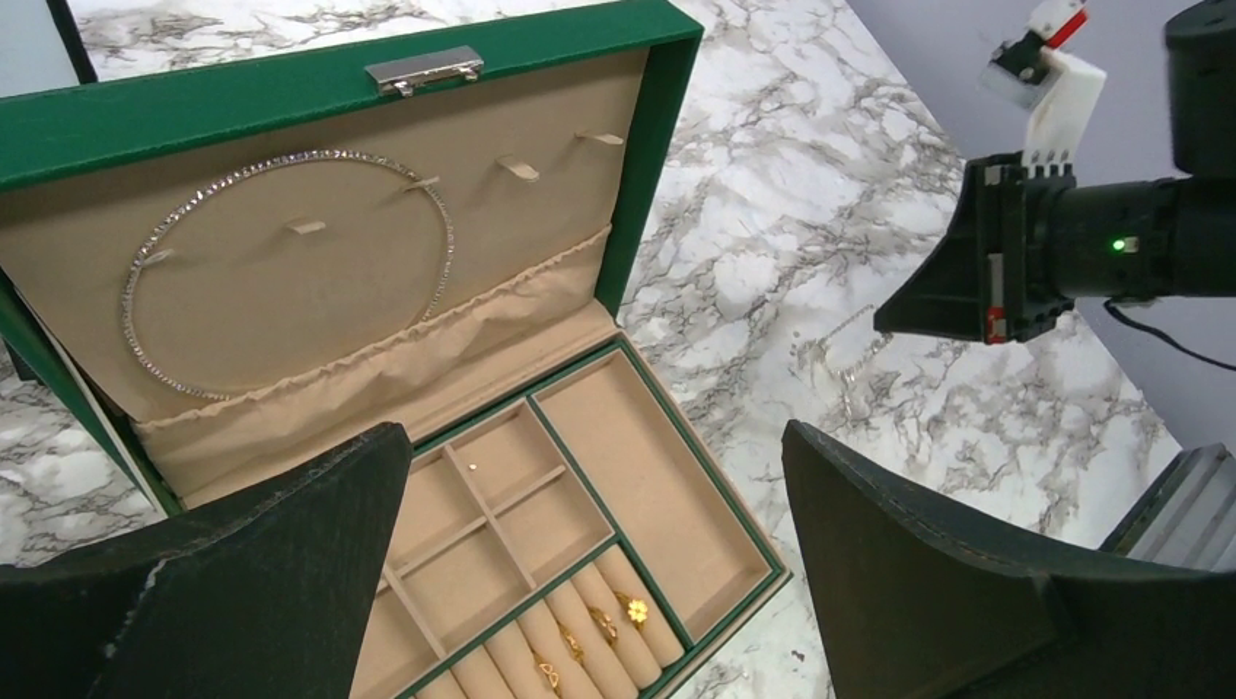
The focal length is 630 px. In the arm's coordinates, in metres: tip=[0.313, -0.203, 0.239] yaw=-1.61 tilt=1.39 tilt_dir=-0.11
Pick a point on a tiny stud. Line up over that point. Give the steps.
Tiny stud: pixel (472, 466)
Where the gripper would land: (467, 569)
Gap right in the image ≈ -0.004 m
Gap up in the image ≈ 0.049 m
Image right, in the arm's axes = (cos(yaw), sin(yaw)) = (cos(-1.61), sin(-1.61)) = (-0.039, -0.999)
Image up, in the arm's axes = (-sin(yaw), cos(yaw)) = (0.999, -0.039)
Move = gap right × image right + gap up × image up = -0.004 × (-0.039, -0.999) + 0.049 × (0.999, -0.039) = (0.049, 0.002) m
Target = tip + move = (0.313, -0.203) + (0.049, 0.002) = (0.362, -0.201) m
Distance to move = √(0.049² + 0.002²) = 0.049 m
Lined up to begin with (within 0.02 m)? 0.049 ≥ 0.02, so no
